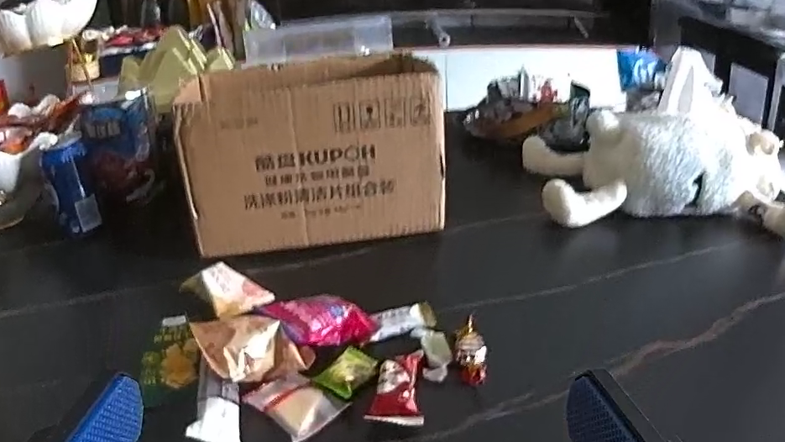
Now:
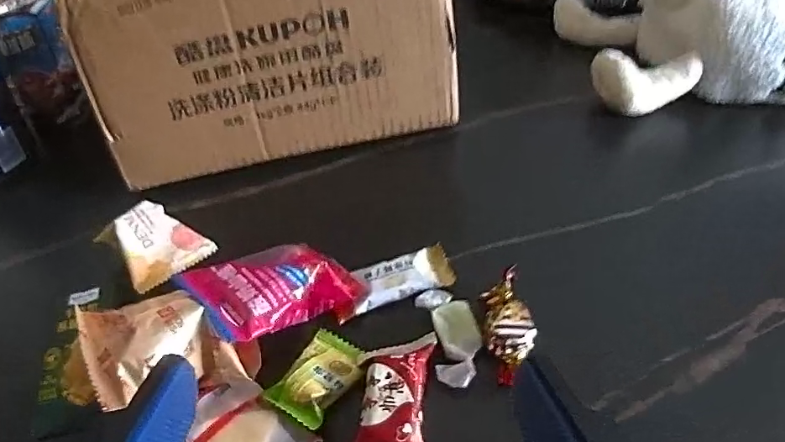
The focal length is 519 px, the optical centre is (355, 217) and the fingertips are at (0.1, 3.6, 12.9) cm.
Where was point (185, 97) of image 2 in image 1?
[256, 194]
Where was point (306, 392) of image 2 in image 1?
[342, 376]
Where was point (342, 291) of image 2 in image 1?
[364, 324]
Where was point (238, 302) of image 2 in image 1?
[301, 322]
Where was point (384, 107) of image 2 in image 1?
[392, 215]
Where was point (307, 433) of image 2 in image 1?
[341, 401]
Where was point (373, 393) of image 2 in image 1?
[384, 375]
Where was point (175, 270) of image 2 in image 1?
[246, 308]
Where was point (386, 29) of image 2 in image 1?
[399, 161]
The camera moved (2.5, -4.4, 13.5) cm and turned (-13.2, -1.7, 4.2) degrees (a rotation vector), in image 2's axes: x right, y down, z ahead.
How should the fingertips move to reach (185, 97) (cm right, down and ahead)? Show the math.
In image 1: (256, 194)
Lens distortion: too large to triangulate
Depth by eye ≈ 29.5 cm
Right of the camera ≈ -10.3 cm
Down from the camera ≈ -7.2 cm
Offset = (right, down, depth) - fingertips = (-10.3, -7.2, 29.5) - (0.1, 3.6, 12.9) = (-10.4, -10.8, 16.6) cm
Would closing now pinch that exact spot? no
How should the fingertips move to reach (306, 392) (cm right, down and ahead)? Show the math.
In image 1: (342, 376)
Lens distortion: small
Without the rotation = (342, 376) rotated by (13.2, 1.7, -4.2) degrees = (365, 252)
Disparity in y = 252 - 392 = -140 px
Pixels from centre = 252 - 217 = 35 px
Depth = (focal length * move down - pixels from centre * move ahead) / disparity = (519 * (-4.4) - 35 * 13.5) / (-140) = (-2283.6 - 472.5) / (-140) = -2756.1 / (-140) = 19.7 cm
Right of the camera ≈ -1.9 cm
Down from the camera ≈ 6.9 cm
Offset = (right, down, depth) - fingertips = (-1.9, 6.9, 19.7) - (0.1, 3.6, 12.9) = (-2.0, 3.3, 6.8) cm
Would closing now pinch that exact spot? no
